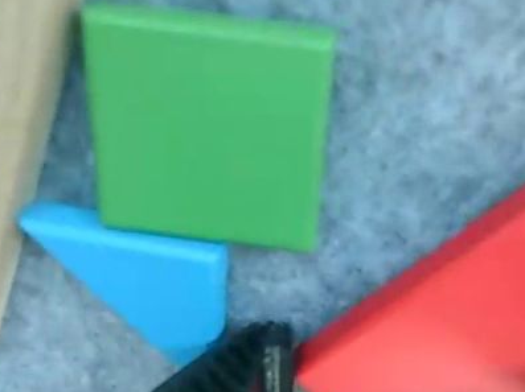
The green square measures 3.5cm across.
The depth at the red triangle at 438,368 is 11.0cm.
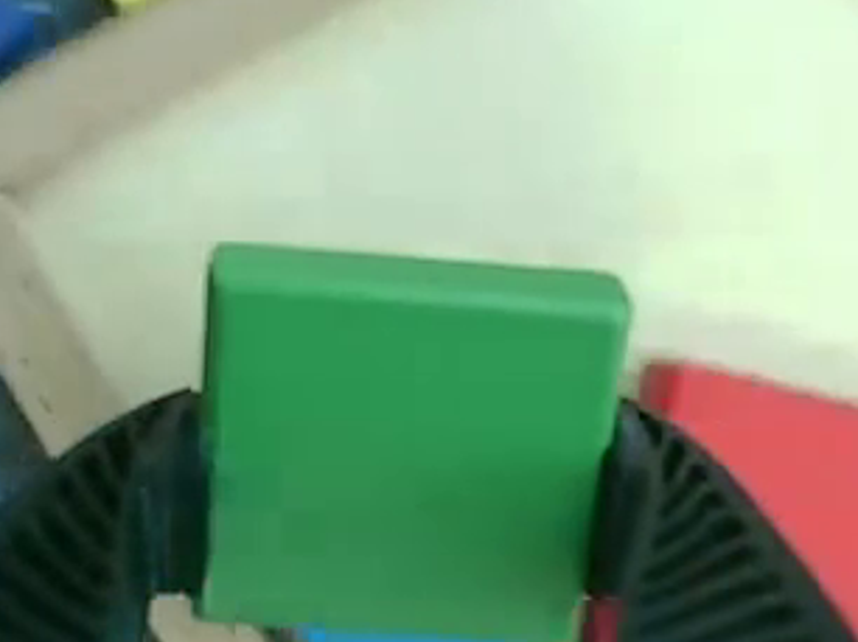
The depth at the green square is 11.0cm.
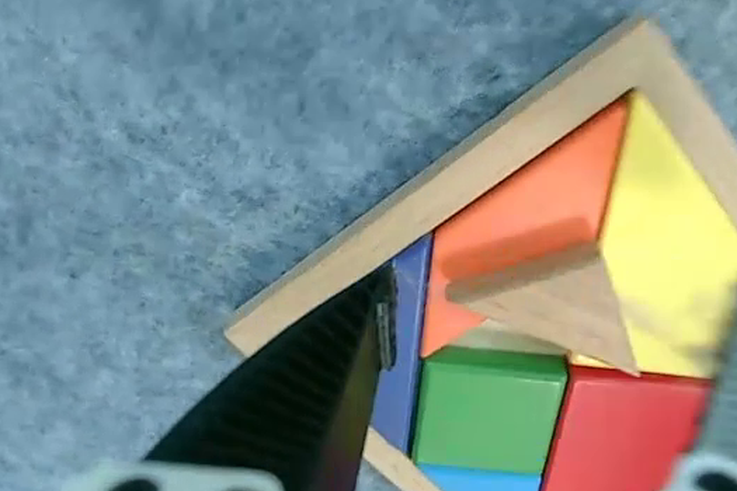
The depth at the green square is 16.0cm.
